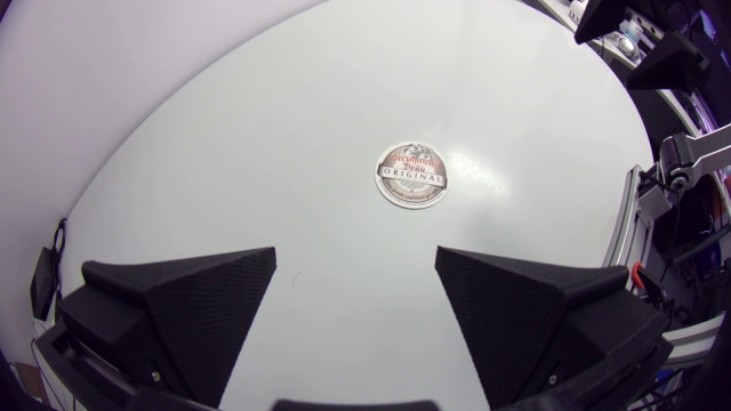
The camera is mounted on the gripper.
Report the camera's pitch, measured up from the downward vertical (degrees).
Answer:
Approximately 23 degrees
